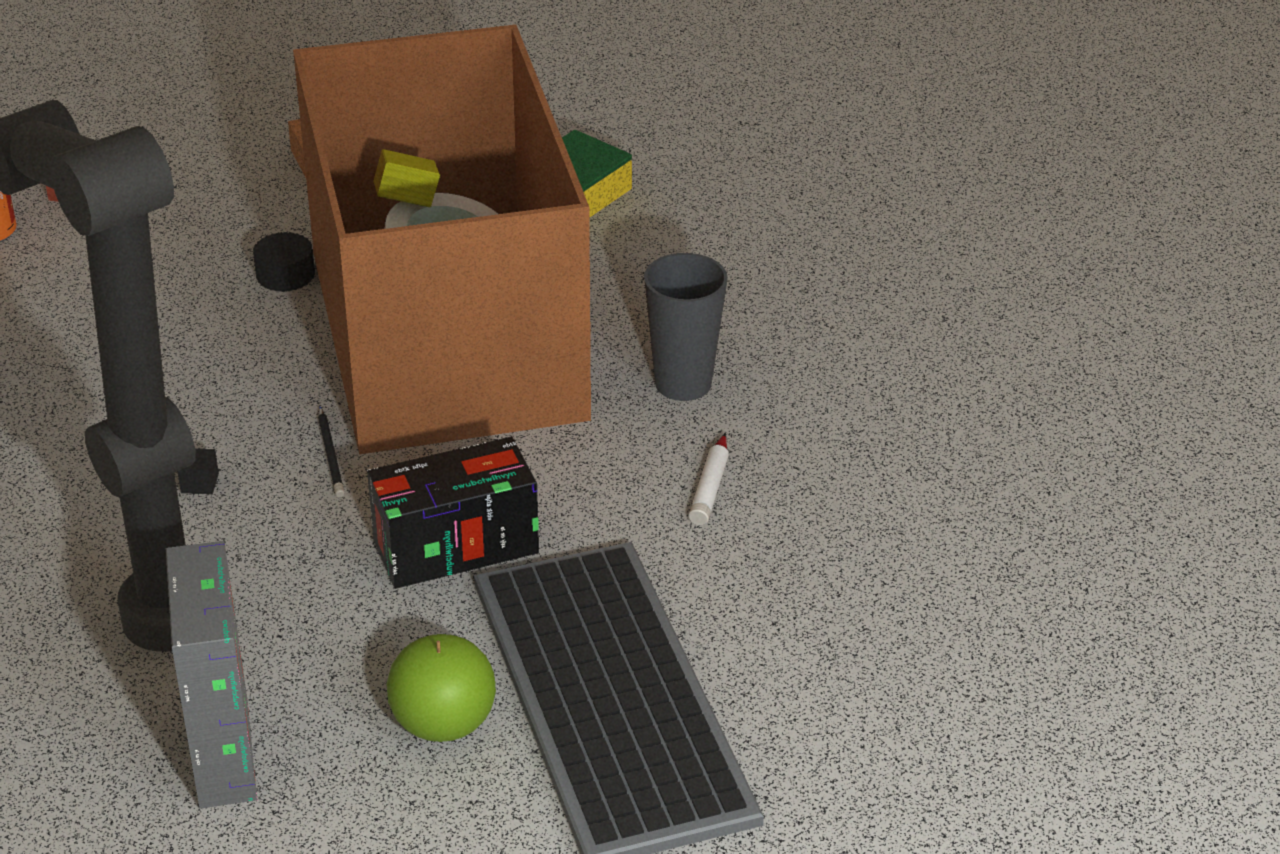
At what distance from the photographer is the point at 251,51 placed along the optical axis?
2.445 meters

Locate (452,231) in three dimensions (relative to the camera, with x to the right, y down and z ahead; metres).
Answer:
(-0.148, -0.154, 1.810)

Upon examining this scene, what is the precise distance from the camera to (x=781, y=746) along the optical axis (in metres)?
1.675

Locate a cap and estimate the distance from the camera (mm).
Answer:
(284, 261), 2094 mm

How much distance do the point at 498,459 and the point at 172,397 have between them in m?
0.348

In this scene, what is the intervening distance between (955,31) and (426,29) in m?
0.574

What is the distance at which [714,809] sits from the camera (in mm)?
1605

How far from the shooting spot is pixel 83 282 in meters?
2.117

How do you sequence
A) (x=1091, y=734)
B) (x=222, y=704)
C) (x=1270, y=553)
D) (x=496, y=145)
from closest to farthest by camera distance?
(x=222, y=704) < (x=1091, y=734) < (x=1270, y=553) < (x=496, y=145)

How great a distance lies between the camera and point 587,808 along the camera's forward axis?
5.266ft

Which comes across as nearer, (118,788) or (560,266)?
(118,788)

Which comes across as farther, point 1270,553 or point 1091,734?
point 1270,553

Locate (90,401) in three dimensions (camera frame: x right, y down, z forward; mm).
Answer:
(-475, -22, 1981)

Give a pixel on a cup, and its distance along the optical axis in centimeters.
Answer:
(684, 322), 192.3 centimeters

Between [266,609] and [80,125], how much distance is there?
75.9cm

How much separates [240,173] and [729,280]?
509 mm

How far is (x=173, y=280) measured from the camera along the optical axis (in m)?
2.120

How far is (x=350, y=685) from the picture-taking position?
5.642 feet

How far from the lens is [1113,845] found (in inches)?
63.17
